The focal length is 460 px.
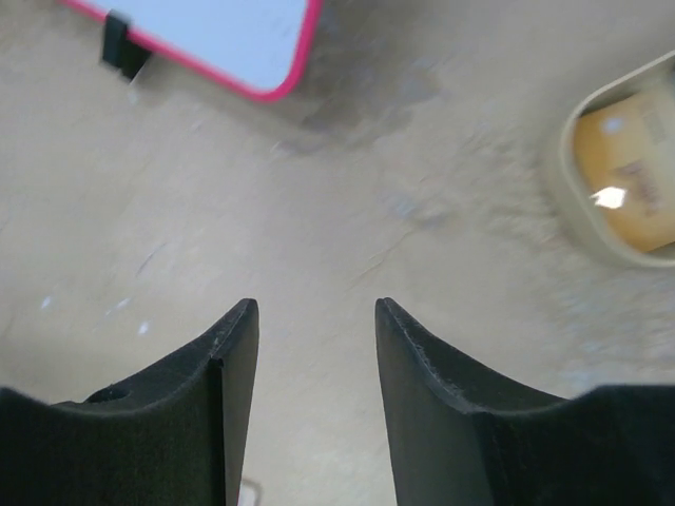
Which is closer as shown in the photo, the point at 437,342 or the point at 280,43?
the point at 437,342

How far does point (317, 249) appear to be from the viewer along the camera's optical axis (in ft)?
0.951

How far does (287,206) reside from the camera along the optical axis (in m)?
0.293

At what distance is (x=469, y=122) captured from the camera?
0.954ft

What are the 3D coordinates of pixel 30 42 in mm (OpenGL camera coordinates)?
(-214, 147, -310)

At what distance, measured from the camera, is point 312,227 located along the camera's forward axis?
29.1cm

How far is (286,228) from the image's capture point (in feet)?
0.957

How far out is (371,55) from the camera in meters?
0.297

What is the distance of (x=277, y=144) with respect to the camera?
0.971 ft

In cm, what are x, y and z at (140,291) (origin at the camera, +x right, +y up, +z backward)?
(-12.9, -2.5, -29.4)

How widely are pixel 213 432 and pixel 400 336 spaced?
0.150 ft

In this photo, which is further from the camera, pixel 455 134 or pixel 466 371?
pixel 455 134

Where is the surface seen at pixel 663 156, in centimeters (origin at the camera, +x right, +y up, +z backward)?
(18.9, 5.6, -27.1)

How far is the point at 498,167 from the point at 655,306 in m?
0.124

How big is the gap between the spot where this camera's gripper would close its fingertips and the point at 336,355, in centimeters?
14.3

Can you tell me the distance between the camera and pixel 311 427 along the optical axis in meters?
0.282

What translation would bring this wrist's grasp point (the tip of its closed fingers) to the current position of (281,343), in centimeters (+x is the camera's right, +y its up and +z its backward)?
(-2.9, -3.9, -13.7)

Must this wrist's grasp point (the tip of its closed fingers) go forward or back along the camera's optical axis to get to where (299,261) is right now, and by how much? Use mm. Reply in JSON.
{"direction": "forward", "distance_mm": 141}

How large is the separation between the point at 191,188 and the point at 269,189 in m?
0.052

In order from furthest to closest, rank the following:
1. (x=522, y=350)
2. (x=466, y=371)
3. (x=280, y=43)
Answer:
(x=522, y=350)
(x=280, y=43)
(x=466, y=371)

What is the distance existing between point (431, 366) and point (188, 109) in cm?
26.9

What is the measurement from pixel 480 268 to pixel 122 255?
0.229 m

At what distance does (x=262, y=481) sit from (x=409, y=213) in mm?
191

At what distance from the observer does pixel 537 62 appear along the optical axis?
0.291 metres

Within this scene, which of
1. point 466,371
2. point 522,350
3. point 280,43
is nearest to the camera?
point 466,371

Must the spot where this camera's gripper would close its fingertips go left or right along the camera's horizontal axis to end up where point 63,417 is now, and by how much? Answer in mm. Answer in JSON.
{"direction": "left", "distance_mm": 18}
